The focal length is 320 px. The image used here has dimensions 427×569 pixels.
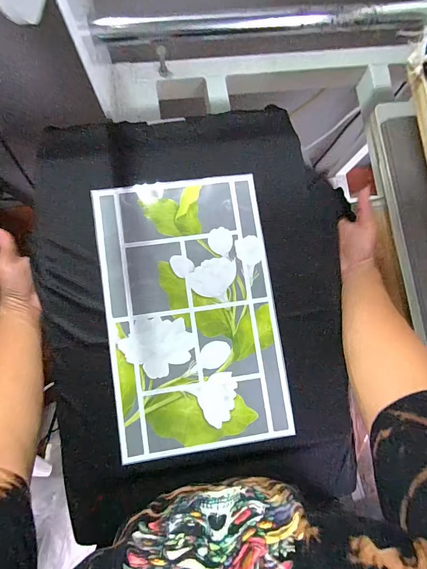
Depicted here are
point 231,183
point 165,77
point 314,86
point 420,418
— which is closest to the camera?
point 420,418

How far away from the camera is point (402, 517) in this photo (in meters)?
0.249

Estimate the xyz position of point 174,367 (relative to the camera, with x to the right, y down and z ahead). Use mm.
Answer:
(-55, 117, 449)

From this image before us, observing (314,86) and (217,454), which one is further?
(314,86)

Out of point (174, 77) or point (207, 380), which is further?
point (174, 77)

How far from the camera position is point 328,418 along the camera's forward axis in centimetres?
46.8

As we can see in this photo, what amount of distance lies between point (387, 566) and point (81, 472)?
389 mm

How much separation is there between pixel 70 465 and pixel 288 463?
30.9 centimetres

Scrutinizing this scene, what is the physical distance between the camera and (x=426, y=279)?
0.493 metres

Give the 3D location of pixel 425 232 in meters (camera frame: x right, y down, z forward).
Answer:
(0.326, -0.080, 0.492)

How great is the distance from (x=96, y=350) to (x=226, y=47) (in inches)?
27.65

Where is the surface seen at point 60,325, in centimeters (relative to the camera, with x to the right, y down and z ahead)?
(-21.5, 5.9, 45.1)

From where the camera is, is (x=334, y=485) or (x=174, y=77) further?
(x=174, y=77)

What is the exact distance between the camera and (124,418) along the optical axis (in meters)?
0.434

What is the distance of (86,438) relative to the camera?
455 mm

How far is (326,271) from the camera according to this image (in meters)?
0.486

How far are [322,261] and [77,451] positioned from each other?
17.64 inches

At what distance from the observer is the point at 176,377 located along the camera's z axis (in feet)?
1.471

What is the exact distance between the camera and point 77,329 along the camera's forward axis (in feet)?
1.489

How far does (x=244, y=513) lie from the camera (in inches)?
12.02

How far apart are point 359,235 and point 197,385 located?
12.78 inches

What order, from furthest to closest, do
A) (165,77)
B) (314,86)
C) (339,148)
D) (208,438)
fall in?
1. (339,148)
2. (314,86)
3. (165,77)
4. (208,438)

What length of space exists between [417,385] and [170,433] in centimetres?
30.8
